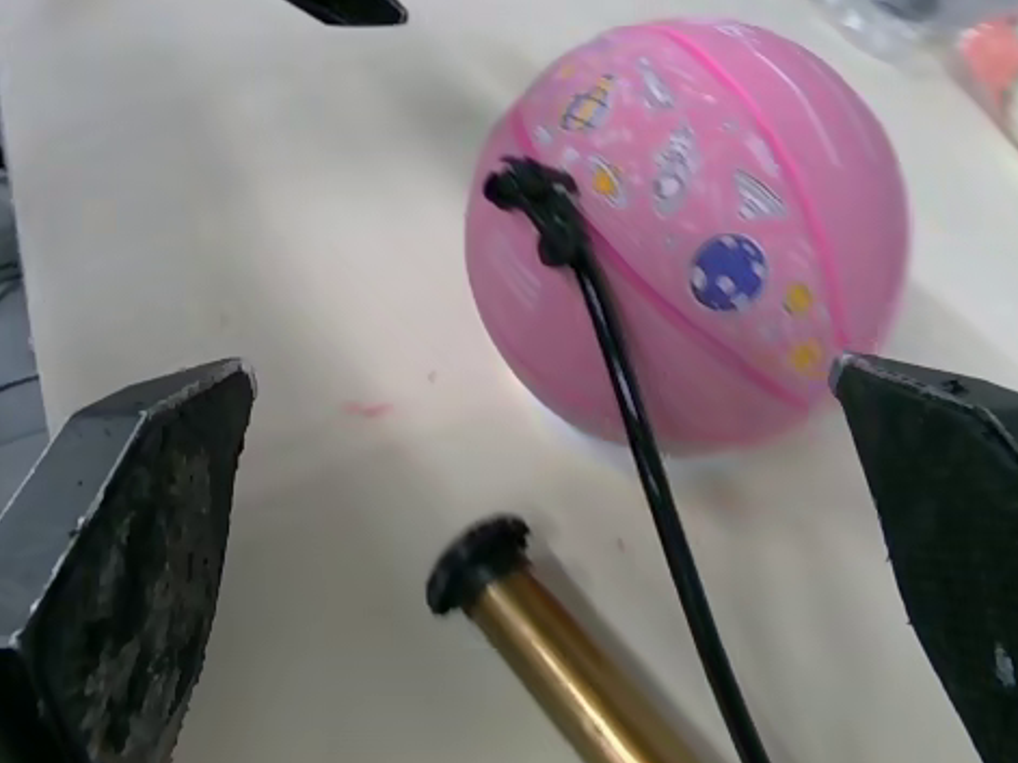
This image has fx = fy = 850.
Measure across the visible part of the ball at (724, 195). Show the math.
Physical span ≈ 15.5 cm
Edges: (529, 385), (844, 80)
Apparent span = √((844 − 529)² + (385 − 80)²) = 438 px
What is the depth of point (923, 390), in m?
0.083
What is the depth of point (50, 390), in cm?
37.6
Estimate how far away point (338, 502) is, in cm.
34.7
